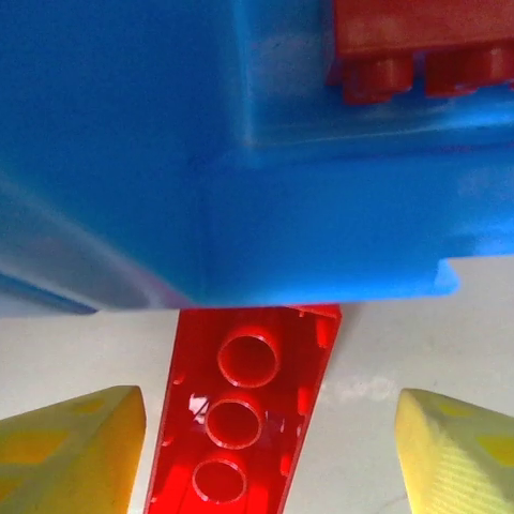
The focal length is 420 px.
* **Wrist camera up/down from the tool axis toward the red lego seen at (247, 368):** up
